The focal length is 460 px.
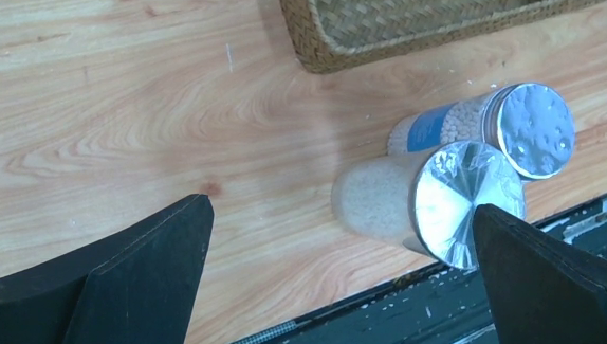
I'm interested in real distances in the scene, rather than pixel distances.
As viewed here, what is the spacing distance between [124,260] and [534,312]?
0.293 feet

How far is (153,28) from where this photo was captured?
348 mm

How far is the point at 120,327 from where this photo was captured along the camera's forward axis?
96 mm

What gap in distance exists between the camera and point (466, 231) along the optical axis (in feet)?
0.76

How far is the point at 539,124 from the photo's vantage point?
251 mm

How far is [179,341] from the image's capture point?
0.427 ft

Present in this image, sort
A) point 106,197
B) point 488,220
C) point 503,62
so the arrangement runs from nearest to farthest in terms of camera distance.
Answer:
point 488,220 < point 106,197 < point 503,62

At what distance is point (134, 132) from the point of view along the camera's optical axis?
0.34 metres

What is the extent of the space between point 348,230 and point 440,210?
0.489 ft

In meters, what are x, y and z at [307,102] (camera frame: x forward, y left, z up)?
(0.374, -0.004, 0.057)

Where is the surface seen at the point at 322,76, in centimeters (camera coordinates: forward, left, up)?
(37.7, -1.6, 7.9)

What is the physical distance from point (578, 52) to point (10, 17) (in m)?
0.50

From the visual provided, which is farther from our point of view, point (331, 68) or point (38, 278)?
point (331, 68)

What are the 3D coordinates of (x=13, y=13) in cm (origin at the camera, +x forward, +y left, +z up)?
(32.7, 20.1, 11.0)

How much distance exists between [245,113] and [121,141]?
92mm

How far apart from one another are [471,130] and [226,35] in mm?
204

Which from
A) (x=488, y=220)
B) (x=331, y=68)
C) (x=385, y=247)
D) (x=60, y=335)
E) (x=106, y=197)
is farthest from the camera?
(x=385, y=247)

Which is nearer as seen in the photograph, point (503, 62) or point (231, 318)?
point (231, 318)

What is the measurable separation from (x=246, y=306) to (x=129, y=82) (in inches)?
7.45

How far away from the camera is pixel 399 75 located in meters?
0.40

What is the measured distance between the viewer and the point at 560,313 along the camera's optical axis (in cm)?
8.7

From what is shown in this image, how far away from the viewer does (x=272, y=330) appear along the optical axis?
1.204 feet

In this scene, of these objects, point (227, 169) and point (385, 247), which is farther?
point (385, 247)
